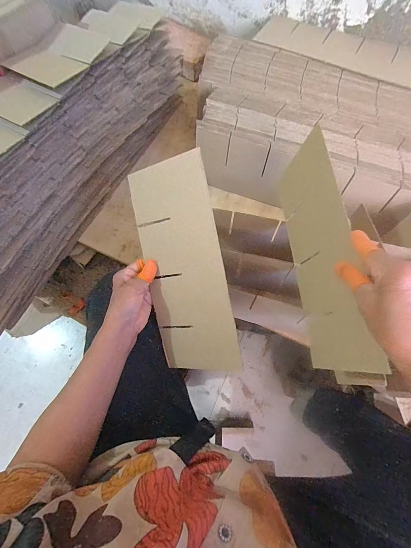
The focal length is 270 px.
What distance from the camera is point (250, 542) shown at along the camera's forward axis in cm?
24.1

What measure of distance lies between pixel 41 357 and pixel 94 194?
22.90 inches

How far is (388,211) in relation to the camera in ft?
1.703

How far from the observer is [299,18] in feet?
2.224

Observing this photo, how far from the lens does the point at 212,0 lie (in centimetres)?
71.5

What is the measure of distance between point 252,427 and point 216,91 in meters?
0.868

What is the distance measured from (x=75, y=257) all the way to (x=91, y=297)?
0.108 metres

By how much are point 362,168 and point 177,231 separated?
14.93 inches

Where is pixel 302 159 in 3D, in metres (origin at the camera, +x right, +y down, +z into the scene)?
(0.145, -0.171, 0.397)

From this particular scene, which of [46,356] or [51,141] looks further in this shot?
[46,356]

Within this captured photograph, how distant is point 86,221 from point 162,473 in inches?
19.87

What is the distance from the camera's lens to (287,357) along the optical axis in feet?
2.689

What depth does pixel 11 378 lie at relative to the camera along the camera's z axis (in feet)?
2.703

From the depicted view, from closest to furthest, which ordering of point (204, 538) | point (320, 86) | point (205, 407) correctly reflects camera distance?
point (204, 538), point (320, 86), point (205, 407)

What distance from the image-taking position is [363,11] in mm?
615

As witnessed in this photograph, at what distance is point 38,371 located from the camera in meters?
0.825

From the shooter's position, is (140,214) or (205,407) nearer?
(140,214)

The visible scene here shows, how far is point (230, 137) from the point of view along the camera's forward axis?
0.540 metres

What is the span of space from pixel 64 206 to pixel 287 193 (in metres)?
0.431

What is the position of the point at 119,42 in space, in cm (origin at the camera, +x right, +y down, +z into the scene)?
(-15.4, -41.6, 47.8)

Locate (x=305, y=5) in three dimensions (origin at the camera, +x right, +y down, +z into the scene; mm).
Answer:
(246, -657, 651)

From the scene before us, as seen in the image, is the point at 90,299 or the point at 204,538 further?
the point at 90,299

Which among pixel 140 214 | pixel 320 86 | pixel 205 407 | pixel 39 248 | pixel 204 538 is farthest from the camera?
pixel 205 407
